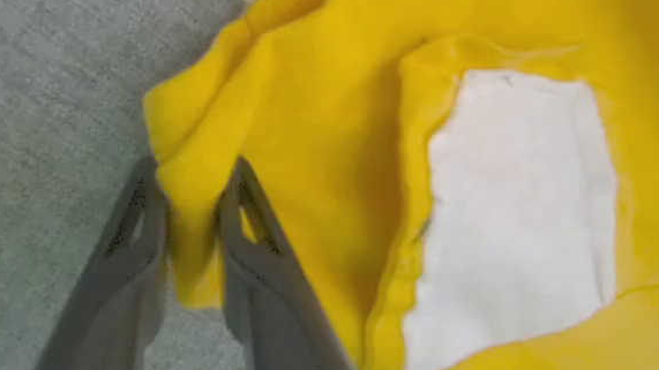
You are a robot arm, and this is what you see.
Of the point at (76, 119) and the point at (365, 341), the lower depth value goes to the point at (76, 119).
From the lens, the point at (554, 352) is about 6.0 inches away.
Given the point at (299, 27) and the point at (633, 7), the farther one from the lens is the point at (633, 7).
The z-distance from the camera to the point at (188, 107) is 3.8 inches.
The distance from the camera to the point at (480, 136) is 4.9 inches.
